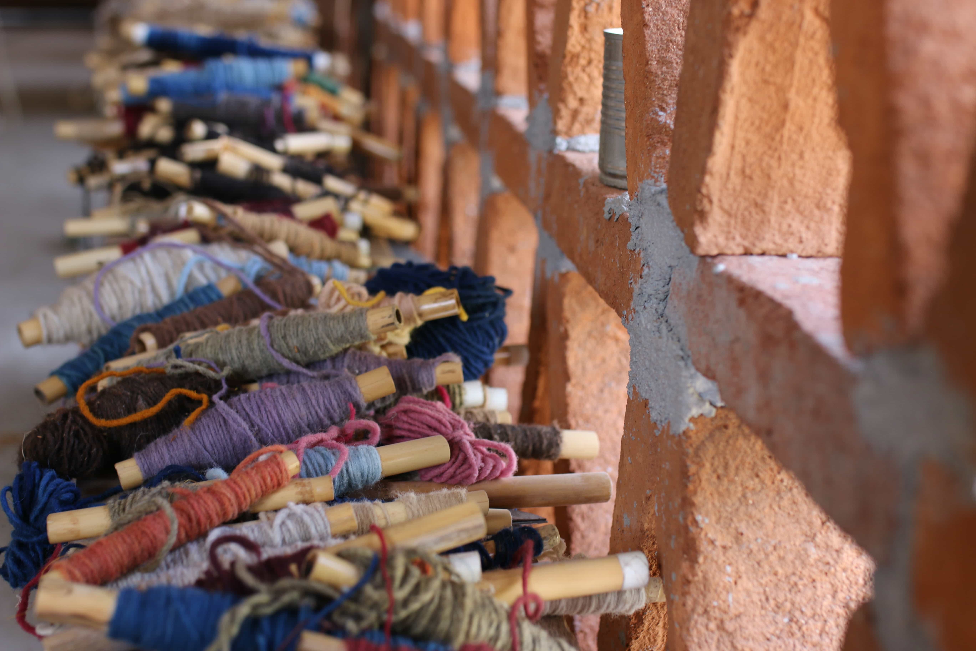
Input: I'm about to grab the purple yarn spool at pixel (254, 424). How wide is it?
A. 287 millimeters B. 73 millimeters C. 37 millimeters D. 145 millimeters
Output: C
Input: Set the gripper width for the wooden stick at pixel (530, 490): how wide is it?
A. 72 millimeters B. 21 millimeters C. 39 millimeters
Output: B
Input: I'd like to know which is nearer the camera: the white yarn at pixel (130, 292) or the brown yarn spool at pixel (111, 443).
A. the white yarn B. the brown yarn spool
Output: B
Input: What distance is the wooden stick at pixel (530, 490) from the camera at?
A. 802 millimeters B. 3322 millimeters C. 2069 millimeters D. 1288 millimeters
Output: A
